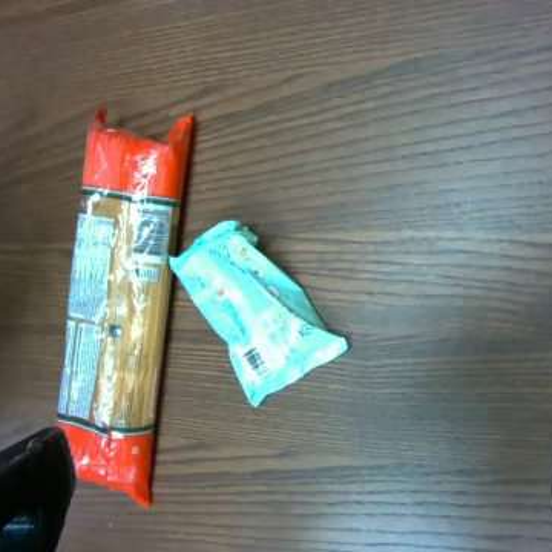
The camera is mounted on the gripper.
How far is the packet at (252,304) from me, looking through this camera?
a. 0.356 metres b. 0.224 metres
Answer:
a. 0.356 metres
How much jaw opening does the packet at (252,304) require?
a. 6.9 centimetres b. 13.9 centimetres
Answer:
a. 6.9 centimetres
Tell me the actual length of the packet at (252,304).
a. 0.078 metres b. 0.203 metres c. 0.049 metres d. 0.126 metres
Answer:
d. 0.126 metres
